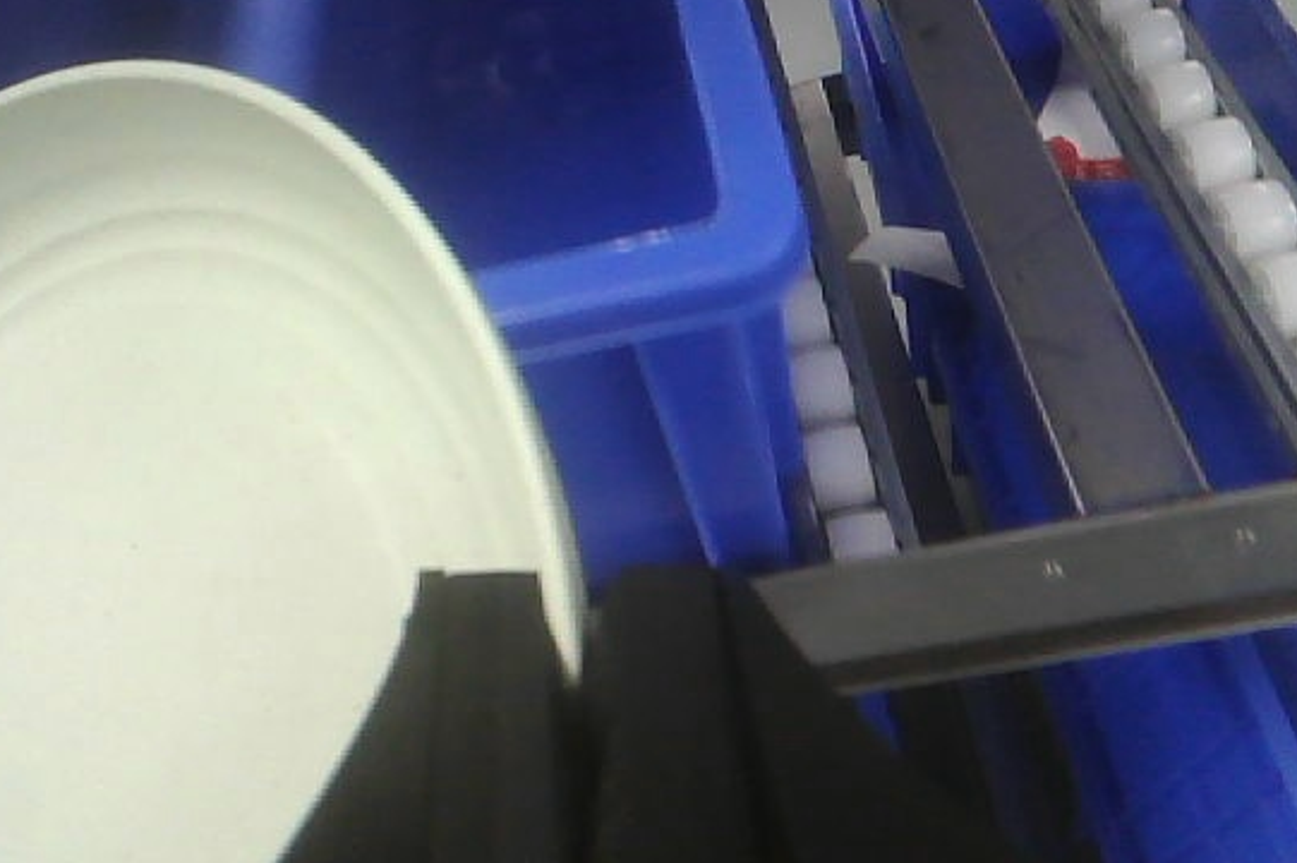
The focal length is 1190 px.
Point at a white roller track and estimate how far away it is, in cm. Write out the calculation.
Location: (1221, 149)
Edges: (1153, 110), (1208, 77)
Size in the image = sqrt((1208 - 1153)^2 + (110 - 77)^2) = 64 px
True size ≈ 2.5 cm
Depth = focal length * true size / size in the image = 1190 * 2.5 / 64 = 46.5 cm
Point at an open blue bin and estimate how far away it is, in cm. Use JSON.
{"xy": [535, 82], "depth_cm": 59.1}
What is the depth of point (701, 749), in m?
0.090
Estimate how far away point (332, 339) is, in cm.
15.9
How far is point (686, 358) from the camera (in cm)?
28.8
